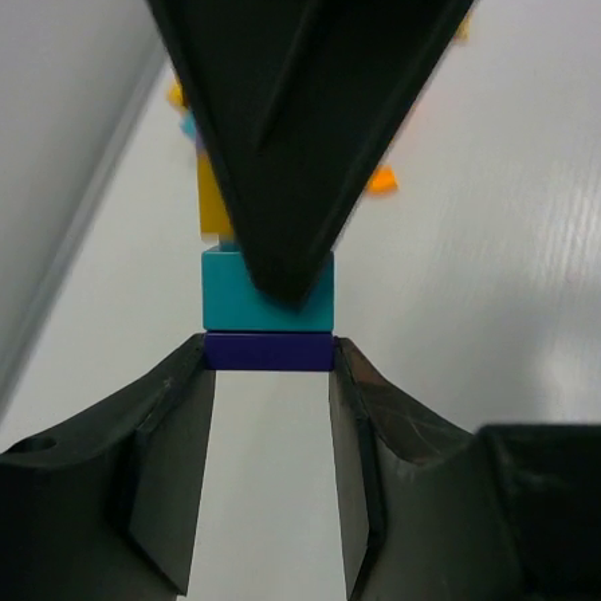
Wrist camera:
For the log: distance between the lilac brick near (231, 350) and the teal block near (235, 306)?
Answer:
11 mm
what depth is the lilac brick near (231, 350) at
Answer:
128 mm
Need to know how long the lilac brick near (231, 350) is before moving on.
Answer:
31 mm
